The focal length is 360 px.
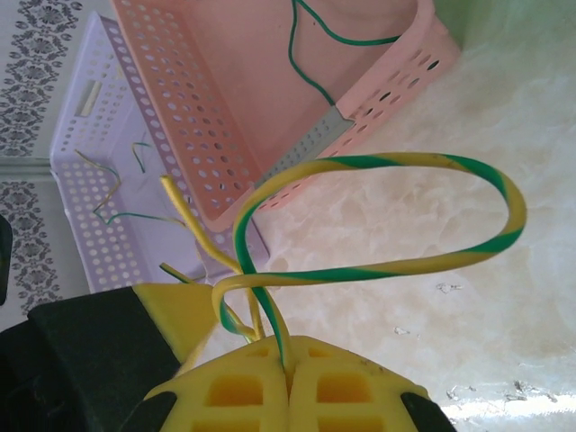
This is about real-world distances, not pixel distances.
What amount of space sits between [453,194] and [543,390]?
0.425 ft

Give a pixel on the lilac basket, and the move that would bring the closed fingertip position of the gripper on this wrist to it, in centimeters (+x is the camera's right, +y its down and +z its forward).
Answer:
(112,211), offset (-26.7, -4.7, 44.1)

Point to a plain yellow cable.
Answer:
(184,211)

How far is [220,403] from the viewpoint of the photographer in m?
0.071

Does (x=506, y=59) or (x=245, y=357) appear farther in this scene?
(x=506, y=59)

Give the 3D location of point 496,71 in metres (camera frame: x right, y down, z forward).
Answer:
(0.125, -0.089, 0.211)

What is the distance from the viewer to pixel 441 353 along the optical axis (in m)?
0.250

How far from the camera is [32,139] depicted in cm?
72.0

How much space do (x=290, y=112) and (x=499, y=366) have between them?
25.0cm

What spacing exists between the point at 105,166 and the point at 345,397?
0.592 metres

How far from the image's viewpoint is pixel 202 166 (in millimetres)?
304

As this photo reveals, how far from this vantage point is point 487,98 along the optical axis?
0.707 ft

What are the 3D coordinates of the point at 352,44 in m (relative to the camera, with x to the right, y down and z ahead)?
(0.049, -0.133, 0.267)

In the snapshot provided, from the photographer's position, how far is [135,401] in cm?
11.5

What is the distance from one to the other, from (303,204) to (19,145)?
0.707 meters

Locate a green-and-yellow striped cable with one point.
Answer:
(423, 261)

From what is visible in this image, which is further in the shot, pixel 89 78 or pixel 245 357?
pixel 89 78

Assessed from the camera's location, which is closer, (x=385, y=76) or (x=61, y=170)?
(x=385, y=76)

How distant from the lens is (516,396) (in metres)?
0.222

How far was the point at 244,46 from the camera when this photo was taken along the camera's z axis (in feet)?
1.127
